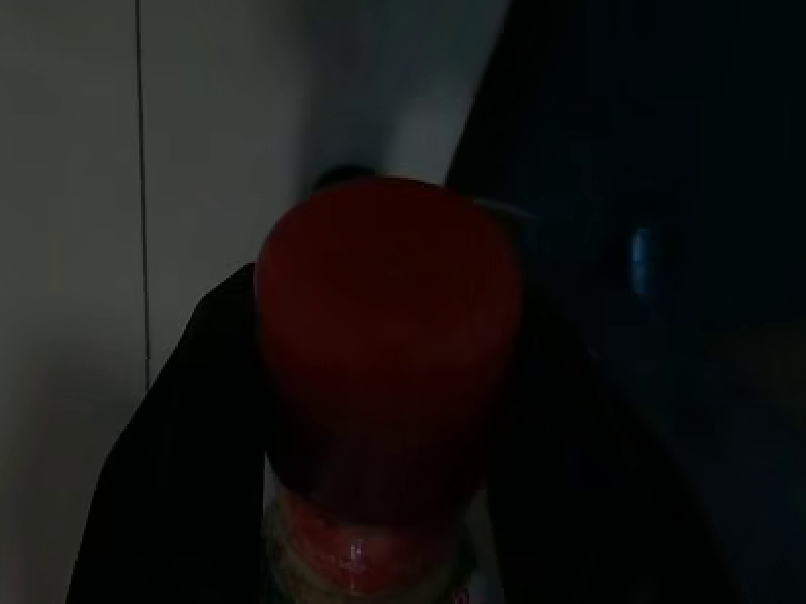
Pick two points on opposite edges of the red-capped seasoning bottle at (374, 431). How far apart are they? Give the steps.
Real span ≈ 2.1 cm
Opposite edges: (274, 431), (486, 431)
Span in the image = 486 - 274 = 212 px
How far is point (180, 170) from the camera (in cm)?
64.9
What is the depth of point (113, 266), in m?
0.653
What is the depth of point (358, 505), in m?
0.084
